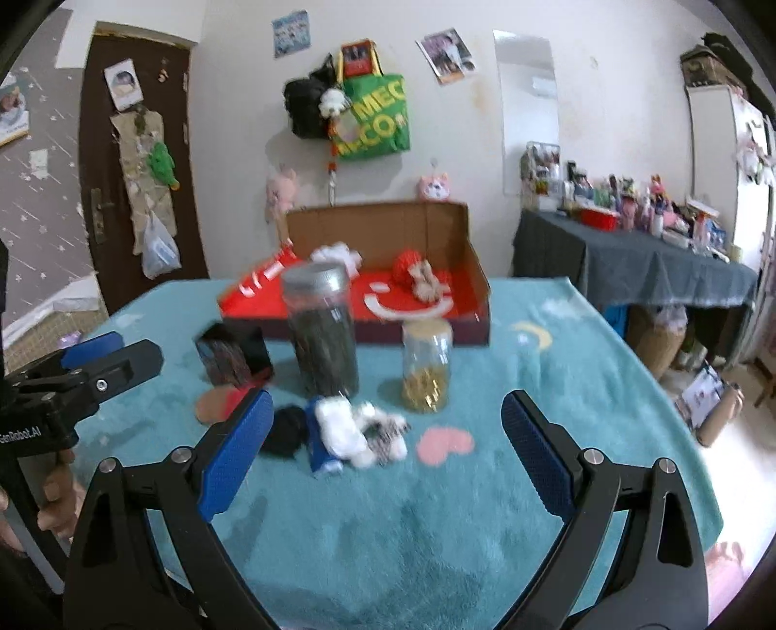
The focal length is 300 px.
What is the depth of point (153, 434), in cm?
21.6
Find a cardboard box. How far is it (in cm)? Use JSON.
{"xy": [378, 230], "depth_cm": 55.1}
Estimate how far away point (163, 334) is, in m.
0.405
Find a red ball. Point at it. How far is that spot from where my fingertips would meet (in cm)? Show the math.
Where the fingertips would meet: at (387, 392), depth ≈ 12.9 cm
Red ball: at (408, 257), depth ≈ 50.0 cm
Forward = object depth − fingertip depth = 50.0 − 12.9 = 37.1 cm
Right of the fingertips ≈ 3.8 cm
Down from the fingertips ≈ -12.5 cm
Distance = √(forward² + right² + down²) = √(37.1² + 3.8² + (-12.5)²) = 39.3 cm
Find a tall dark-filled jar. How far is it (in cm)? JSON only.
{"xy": [316, 290], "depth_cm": 22.3}
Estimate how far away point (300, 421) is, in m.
0.220
